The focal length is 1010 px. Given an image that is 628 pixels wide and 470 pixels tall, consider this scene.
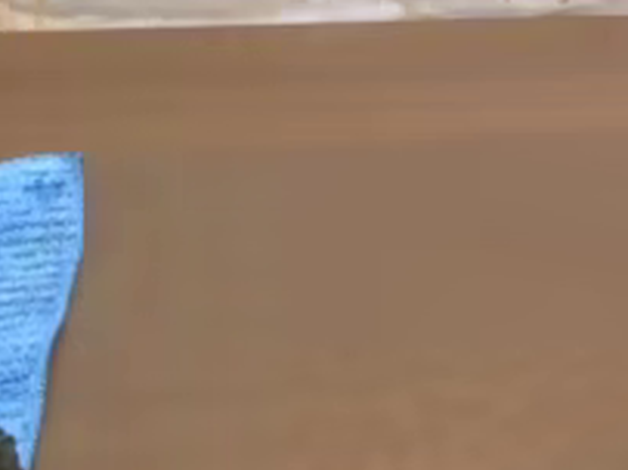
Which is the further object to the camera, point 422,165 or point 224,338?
point 422,165

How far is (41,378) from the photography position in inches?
14.31

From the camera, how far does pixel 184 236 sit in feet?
1.431

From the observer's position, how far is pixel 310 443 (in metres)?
0.340

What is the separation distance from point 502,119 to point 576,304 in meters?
0.149

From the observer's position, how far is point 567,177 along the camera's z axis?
467 mm

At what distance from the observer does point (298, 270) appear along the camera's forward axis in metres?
0.416

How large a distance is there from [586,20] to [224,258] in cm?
32.4

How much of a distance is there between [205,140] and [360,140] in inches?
2.97

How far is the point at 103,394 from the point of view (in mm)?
363

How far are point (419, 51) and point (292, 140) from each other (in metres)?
0.124

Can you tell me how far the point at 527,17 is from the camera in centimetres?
62.2

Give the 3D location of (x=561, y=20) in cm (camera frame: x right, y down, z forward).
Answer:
(16.0, -13.8, 62.1)

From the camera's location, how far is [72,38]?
0.601 meters

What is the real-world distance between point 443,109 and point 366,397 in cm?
21.3

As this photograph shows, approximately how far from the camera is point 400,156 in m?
0.486

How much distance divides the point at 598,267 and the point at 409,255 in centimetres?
7.9

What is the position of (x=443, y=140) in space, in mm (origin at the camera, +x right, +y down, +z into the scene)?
(66, -47, 500)

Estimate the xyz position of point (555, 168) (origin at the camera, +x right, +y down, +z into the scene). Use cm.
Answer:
(11.8, -3.2, 47.5)
